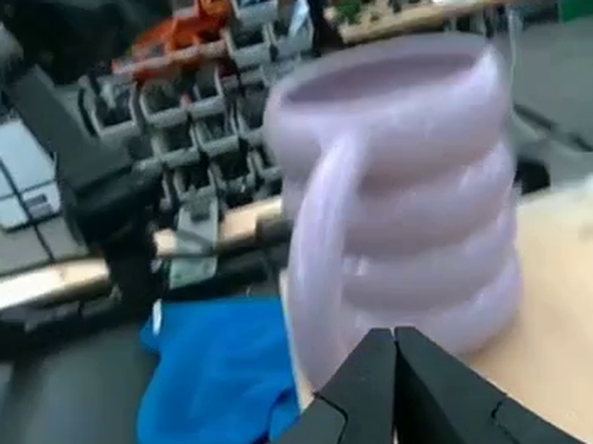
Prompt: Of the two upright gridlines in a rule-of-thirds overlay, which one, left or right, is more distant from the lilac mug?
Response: Left

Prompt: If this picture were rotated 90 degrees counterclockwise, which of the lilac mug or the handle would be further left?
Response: The lilac mug

